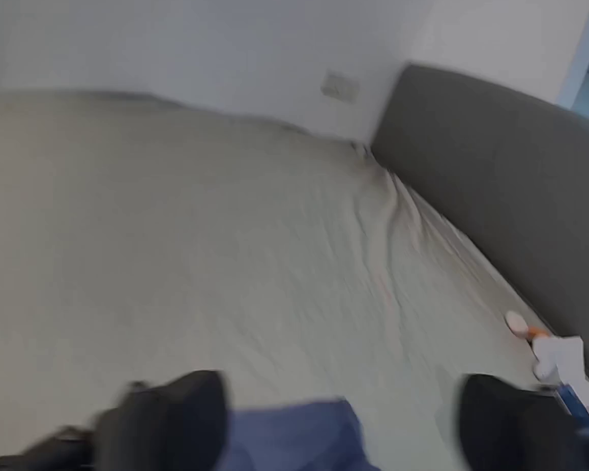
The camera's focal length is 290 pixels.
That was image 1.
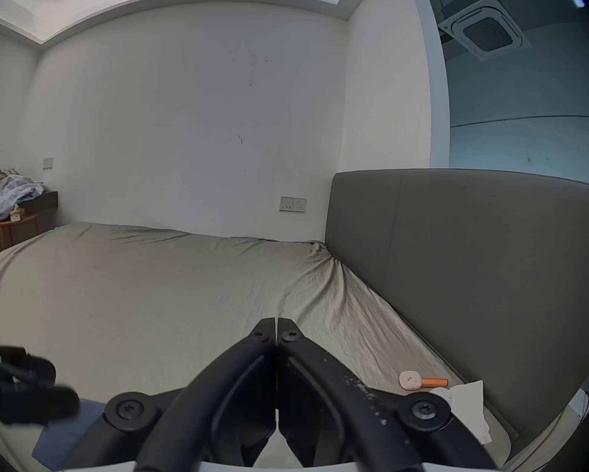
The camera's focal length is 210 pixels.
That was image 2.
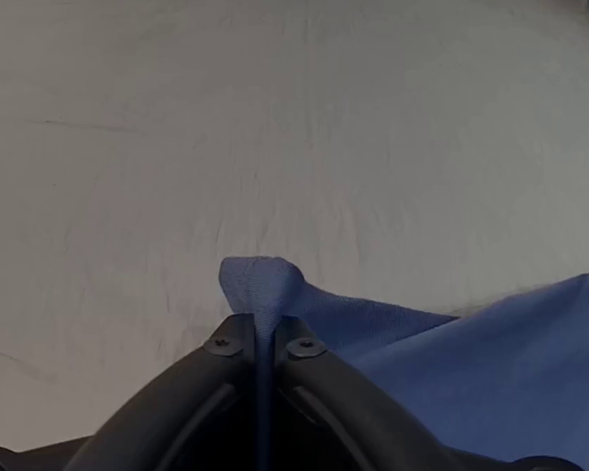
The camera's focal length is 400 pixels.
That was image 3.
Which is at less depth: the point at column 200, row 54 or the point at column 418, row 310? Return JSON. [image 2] {"result": "point at column 418, row 310"}
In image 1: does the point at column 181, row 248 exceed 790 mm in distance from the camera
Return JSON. {"result": false}
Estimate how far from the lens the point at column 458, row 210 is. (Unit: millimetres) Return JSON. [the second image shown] {"result_mm": 444}
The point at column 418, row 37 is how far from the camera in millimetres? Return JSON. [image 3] {"result_mm": 491}
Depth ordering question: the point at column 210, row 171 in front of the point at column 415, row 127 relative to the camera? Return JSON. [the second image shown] {"result": false}
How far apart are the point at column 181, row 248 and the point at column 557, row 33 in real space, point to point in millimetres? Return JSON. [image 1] {"result_mm": 1184}
